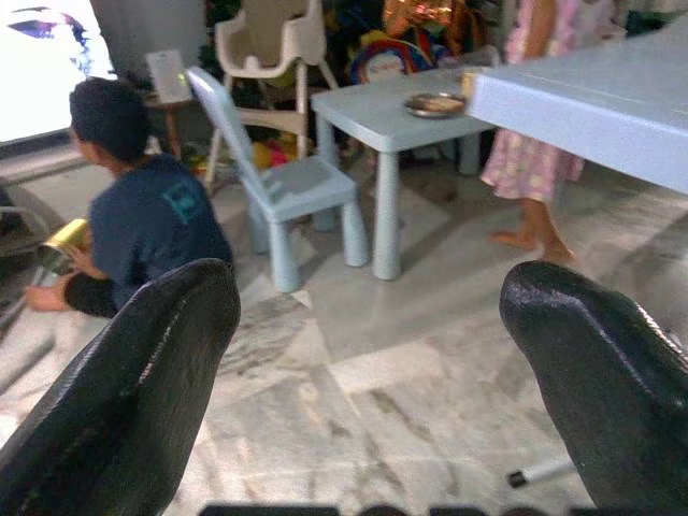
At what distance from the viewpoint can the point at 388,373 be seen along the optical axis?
1.066 meters

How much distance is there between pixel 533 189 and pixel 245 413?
37.74 inches

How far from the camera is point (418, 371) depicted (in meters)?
1.064

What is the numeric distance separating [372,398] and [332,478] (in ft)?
0.663

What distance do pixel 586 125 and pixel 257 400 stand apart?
0.899 meters

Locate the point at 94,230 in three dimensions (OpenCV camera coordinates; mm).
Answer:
(-629, -62, 1083)

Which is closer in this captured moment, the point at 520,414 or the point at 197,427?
the point at 197,427

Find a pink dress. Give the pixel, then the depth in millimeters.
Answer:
[519, 161], 1194 millimeters

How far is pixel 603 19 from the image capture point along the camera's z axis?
3.349 ft

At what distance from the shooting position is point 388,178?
114.5cm

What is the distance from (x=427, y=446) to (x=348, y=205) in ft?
2.219

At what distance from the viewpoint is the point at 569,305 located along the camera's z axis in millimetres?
79

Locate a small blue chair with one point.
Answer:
(286,182)

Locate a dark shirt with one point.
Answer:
(144, 226)

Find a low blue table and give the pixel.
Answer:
[403, 112]

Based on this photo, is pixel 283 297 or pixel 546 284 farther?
pixel 283 297

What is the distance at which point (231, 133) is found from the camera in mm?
1032

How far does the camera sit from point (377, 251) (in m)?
1.296

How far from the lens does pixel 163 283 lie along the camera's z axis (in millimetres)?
80

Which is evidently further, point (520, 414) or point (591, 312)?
point (520, 414)

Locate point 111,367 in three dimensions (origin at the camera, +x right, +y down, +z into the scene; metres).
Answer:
(-0.033, 0.016, 0.061)
